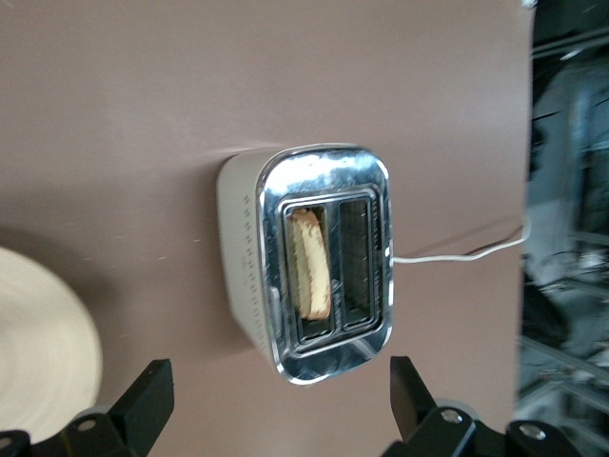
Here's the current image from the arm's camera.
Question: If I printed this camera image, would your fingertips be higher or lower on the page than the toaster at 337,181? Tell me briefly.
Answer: In the camera image, the fingertips appear lower than the toaster at 337,181.

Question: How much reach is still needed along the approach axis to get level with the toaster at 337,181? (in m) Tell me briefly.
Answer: Close to 0.205 m.

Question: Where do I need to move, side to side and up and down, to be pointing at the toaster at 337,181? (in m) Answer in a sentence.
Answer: Slide 0.042 m to the right and 0.084 m up.

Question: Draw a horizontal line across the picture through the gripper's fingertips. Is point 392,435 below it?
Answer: Yes.

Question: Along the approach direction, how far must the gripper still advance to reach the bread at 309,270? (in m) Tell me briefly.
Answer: Roughly 0.179 m ahead of the tips.

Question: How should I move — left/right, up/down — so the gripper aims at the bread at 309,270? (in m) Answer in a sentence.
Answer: Slide 0.015 m to the right and 0.001 m up.

